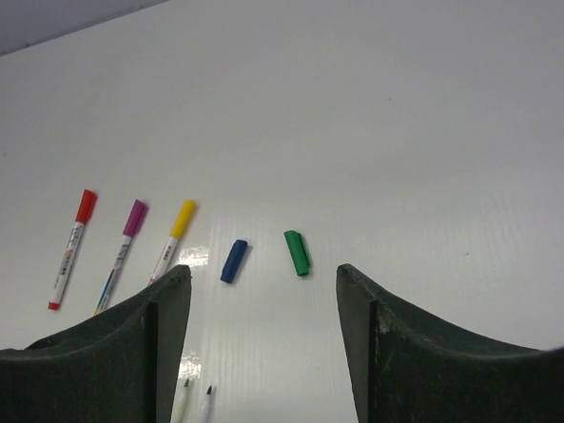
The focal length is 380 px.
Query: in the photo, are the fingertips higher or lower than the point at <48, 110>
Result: In the photo, the fingertips appear lower than the point at <48, 110>.
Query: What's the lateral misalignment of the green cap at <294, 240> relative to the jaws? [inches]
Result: In the left-right direction, the green cap at <294, 240> is displaced from the claw by 1.0 inches to the right.
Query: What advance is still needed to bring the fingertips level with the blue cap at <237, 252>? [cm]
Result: The remaining forward travel before the fingers are even with the blue cap at <237, 252> is 12.1 centimetres.
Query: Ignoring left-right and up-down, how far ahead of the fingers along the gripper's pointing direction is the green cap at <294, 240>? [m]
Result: The forward distance from the fingertips along the approach axis to the green cap at <294, 240> is 0.121 metres.
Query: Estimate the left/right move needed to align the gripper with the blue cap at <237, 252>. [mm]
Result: To line the gripper up with the blue cap at <237, 252>, it needs to move 25 millimetres to the left.
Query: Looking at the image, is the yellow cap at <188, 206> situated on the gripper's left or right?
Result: To reach the yellow cap at <188, 206>, the hand has to go left.
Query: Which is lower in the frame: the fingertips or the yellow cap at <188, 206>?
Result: The fingertips are lower in the frame.
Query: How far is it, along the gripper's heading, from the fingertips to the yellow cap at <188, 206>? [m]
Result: Measured along the approach axis, the fingertips are short of the yellow cap at <188, 206> by 0.181 metres.
